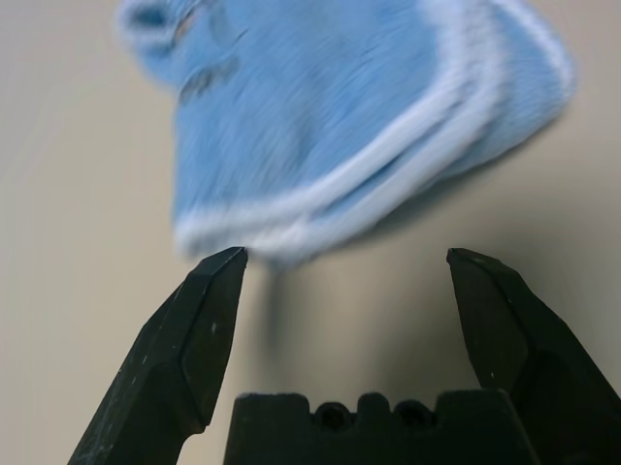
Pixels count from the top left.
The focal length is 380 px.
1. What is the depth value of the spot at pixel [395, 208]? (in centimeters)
13.6
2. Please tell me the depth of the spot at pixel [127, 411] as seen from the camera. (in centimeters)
6.4
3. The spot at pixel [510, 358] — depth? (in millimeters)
83
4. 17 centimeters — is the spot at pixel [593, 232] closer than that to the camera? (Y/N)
Y
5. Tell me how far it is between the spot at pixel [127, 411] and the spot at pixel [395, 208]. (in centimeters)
10.2
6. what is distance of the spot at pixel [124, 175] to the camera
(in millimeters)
176
